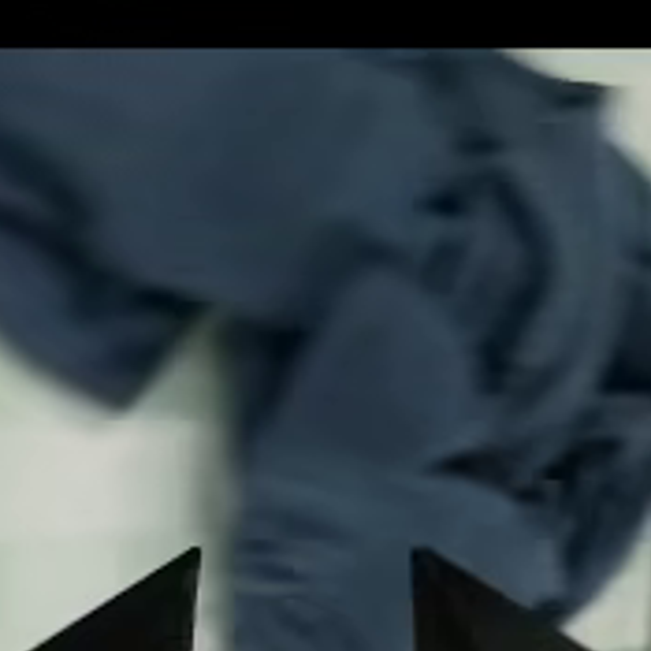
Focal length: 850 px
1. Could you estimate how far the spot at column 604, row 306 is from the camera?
38.3 cm
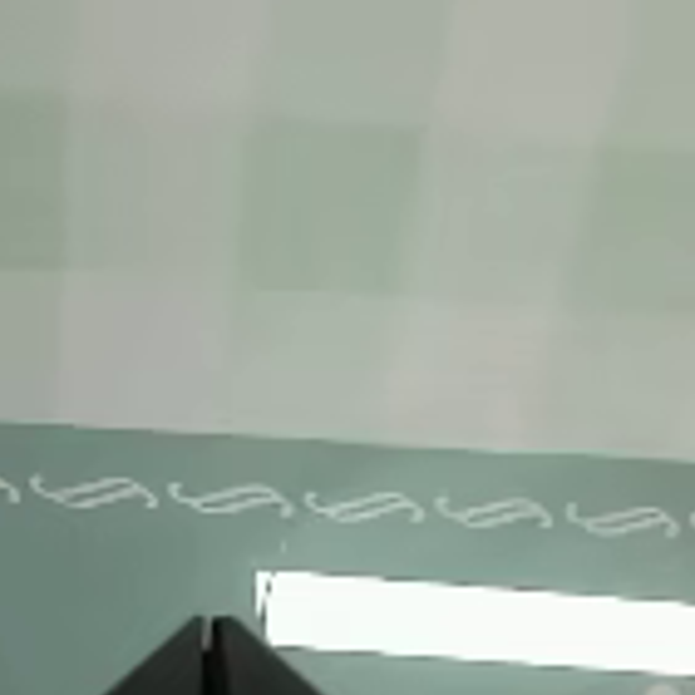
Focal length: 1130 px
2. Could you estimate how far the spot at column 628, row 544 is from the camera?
34.5 cm
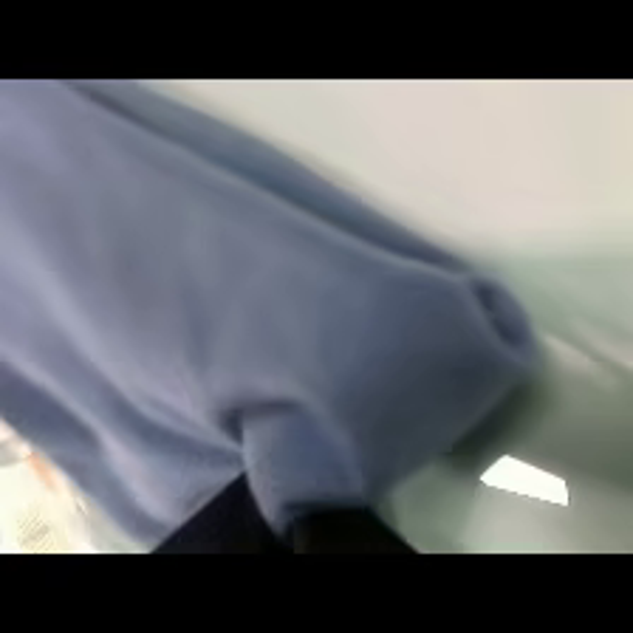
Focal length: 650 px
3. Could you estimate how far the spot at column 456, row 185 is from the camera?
12.1 cm
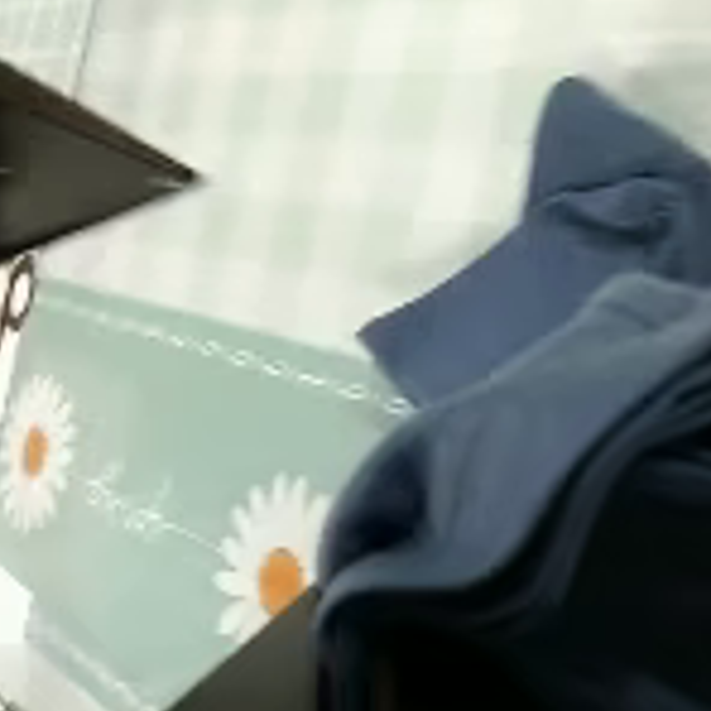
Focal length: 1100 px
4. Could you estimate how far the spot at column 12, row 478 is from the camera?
85.7 cm
